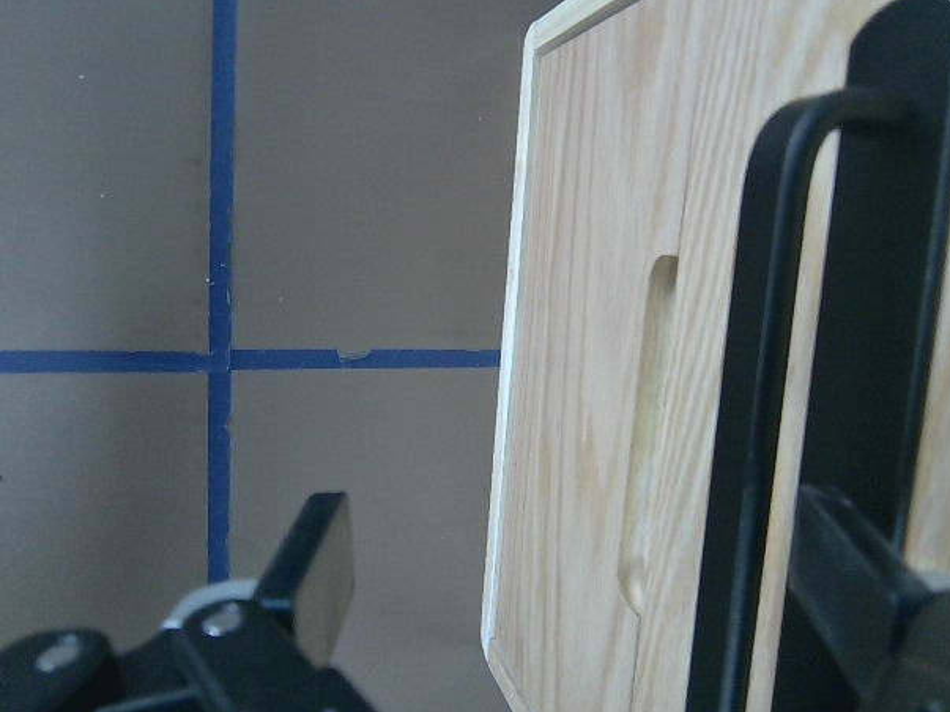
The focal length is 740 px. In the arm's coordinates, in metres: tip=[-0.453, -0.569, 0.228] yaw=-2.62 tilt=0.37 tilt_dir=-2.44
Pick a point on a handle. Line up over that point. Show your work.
Handle: at (898, 107)
Where the gripper would land: (389, 352)
Offset right in the image ≈ 0.063 m
Offset up in the image ≈ 0.084 m
Image right, in the arm's axes = (cos(yaw), sin(yaw)) = (cos(-2.62), sin(-2.62)) = (-0.867, -0.498)
Image up, in the arm's axes = (-sin(yaw), cos(yaw)) = (0.498, -0.867)
Move = offset right * image right + offset up * image up = 0.063 * (-0.867, -0.498) + 0.084 * (0.498, -0.867) = (-0.013, -0.104) m
Target = tip + move = (-0.453, -0.569) + (-0.013, -0.104) = (-0.466, -0.673) m
Length of the move = sqrt((-0.013)^2 + (-0.104)^2) = 0.105 m
Lined up already (within 0.02 m)? 0.105 >= 0.02, so no
